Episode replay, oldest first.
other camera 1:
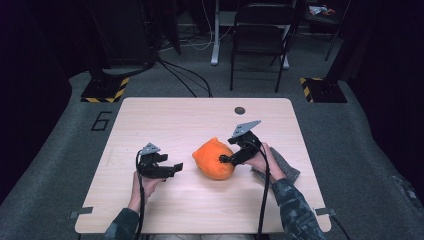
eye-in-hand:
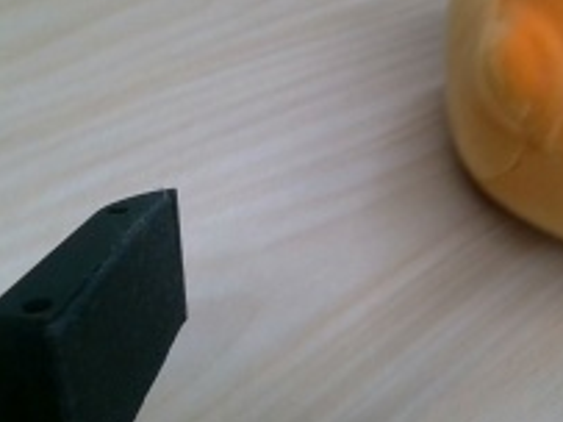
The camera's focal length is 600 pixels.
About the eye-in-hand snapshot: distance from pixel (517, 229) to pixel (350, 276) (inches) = 2.6
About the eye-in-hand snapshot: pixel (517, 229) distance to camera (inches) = 7.9
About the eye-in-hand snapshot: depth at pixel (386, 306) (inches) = 6.9
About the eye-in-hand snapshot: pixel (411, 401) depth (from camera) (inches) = 6.3
